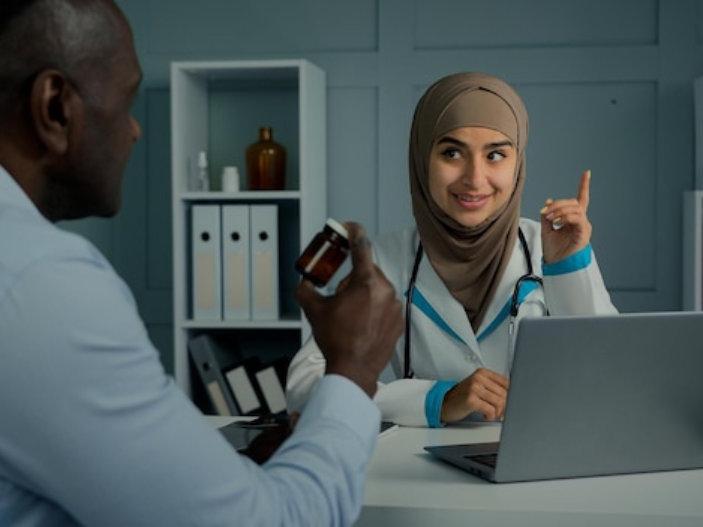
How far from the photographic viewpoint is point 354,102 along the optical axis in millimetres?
3752

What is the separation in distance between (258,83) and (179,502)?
3.06 meters

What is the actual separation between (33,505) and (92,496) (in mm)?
77

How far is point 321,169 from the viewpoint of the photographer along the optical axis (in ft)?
12.0

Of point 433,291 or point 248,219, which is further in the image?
point 248,219

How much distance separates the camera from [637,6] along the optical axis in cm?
362

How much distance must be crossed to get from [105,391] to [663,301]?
122 inches

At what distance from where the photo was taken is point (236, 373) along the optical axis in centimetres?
351

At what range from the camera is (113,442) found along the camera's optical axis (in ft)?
2.67

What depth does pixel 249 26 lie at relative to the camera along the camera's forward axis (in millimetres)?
3796

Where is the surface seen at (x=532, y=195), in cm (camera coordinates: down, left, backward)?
(-24, -64, -370)

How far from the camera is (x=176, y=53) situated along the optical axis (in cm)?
383

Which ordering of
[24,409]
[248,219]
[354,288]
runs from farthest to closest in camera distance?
[248,219]
[354,288]
[24,409]

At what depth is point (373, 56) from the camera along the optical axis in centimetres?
373

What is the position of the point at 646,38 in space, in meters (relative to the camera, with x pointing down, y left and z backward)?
(-0.77, -1.01, -3.62)

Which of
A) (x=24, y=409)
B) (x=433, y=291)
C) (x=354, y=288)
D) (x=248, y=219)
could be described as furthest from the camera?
(x=248, y=219)

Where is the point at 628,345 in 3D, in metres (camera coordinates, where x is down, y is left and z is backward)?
(0.10, -0.35, -1.35)

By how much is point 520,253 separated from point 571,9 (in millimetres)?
1636

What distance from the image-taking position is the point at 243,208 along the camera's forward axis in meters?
3.44

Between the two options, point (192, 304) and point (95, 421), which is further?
point (192, 304)

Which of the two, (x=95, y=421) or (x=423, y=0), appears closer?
(x=95, y=421)

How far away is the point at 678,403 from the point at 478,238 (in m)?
0.93

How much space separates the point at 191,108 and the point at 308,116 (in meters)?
0.44
